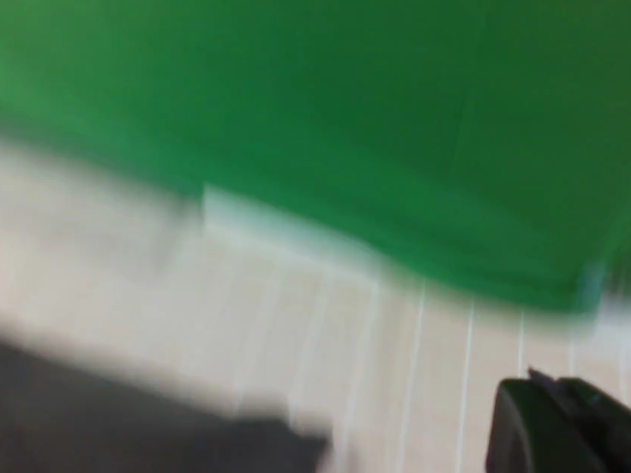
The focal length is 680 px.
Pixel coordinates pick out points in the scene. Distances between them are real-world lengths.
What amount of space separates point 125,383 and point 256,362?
0.110 m

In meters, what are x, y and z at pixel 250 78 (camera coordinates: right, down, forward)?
(-0.053, -0.128, 0.552)

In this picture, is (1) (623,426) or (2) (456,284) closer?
(1) (623,426)

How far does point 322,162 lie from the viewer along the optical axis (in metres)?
0.597

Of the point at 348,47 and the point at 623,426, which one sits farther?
the point at 348,47

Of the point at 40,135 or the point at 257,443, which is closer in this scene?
the point at 257,443

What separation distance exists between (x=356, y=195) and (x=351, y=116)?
3.50 inches

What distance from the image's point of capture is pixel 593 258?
0.587 meters

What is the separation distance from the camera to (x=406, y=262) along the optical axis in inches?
26.02

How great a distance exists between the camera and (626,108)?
48.5 cm

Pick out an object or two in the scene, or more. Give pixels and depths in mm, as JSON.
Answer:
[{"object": "shirt", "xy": [61, 426], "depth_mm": 516}]

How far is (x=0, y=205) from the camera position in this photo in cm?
64.9

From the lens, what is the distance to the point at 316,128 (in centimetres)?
57.0

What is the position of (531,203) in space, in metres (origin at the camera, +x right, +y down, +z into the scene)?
(0.174, -0.027, 0.563)

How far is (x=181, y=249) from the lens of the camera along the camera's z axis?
2.137ft

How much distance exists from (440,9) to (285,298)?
11.56 inches

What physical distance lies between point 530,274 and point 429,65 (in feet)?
0.753

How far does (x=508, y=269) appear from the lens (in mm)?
627
